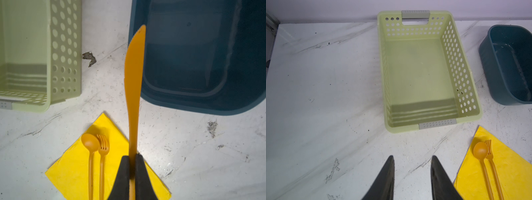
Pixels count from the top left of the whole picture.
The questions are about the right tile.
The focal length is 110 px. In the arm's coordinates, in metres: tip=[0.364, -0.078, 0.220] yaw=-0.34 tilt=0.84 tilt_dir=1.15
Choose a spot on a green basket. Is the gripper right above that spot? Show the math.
Green basket: pixel (455, 60)
Spot straight below the gripper: (405, 151)
Error right in the image ≈ 0.135 m
Error up in the image ≈ 0.221 m
Image right, in the arm's axes = (cos(yaw), sin(yaw)) = (cos(-0.34), sin(-0.34)) = (0.943, -0.333)
Image up, in the arm's axes = (-sin(yaw), cos(yaw)) = (0.333, 0.943)
Move = error right · image right + error up · image up = 0.135 · (0.943, -0.333) + 0.221 · (0.333, 0.943) = (0.201, 0.163) m
Target = tip + move = (0.364, -0.078) + (0.201, 0.163) = (0.565, 0.085) m
Distance to move = √(0.201² + 0.163²) = 0.259 m
Lined up (within 0.02 m)? 0.259 ≥ 0.02, so no
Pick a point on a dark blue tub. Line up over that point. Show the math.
Dark blue tub: pixel (486, 57)
Spot straight below the gripper: (405, 151)
Error right in the image ≈ 0.248 m
Error up in the image ≈ 0.252 m
Image right, in the arm's axes = (cos(yaw), sin(yaw)) = (cos(-0.34), sin(-0.34)) = (0.943, -0.333)
Image up, in the arm's axes = (-sin(yaw), cos(yaw)) = (0.333, 0.943)
Move = error right · image right + error up · image up = 0.248 · (0.943, -0.333) + 0.252 · (0.333, 0.943) = (0.318, 0.155) m
Target = tip + move = (0.364, -0.078) + (0.318, 0.155) = (0.682, 0.077) m
Distance to move = √(0.318² + 0.155²) = 0.354 m
Lined up to begin with (within 0.02 m)? 0.354 ≥ 0.02, so no
